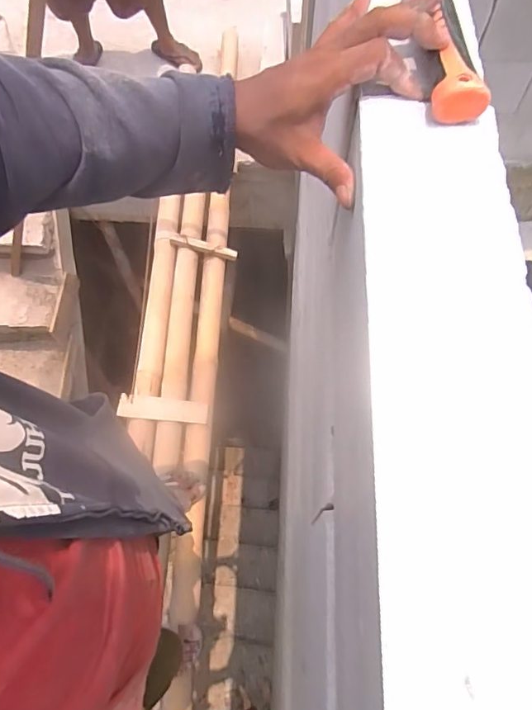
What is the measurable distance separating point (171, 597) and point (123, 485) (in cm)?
104.2

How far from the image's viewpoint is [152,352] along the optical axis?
169.5 centimetres

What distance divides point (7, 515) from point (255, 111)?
330mm

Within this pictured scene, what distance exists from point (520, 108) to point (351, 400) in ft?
4.656

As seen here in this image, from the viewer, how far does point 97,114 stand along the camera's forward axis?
37.0 cm

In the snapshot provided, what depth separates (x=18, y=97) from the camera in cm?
35.2

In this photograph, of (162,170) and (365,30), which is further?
(162,170)

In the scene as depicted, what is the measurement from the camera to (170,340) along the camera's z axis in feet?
5.631

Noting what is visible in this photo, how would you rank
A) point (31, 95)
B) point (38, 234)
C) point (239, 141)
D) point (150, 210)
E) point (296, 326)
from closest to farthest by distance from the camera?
point (31, 95) < point (239, 141) < point (296, 326) < point (38, 234) < point (150, 210)

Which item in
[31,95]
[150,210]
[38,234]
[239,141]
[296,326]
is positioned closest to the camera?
[31,95]

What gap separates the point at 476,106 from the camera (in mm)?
355

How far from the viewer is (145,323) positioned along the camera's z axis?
1771 mm

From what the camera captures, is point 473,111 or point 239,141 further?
point 239,141

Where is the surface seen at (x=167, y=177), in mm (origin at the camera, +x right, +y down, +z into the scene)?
(-92, -161, 440)

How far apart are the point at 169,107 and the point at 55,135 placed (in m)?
0.090

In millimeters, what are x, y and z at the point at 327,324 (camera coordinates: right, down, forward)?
(149, -79, 1262)

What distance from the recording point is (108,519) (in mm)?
390

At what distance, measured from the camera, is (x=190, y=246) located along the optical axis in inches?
72.74

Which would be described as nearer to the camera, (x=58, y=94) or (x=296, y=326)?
(x=58, y=94)

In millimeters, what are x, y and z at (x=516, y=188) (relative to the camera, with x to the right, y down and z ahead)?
(1116, -755, 2263)

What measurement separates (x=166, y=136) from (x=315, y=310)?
35.02 inches

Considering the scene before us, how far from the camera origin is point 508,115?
75.34 inches

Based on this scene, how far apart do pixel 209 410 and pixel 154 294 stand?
1.755 feet
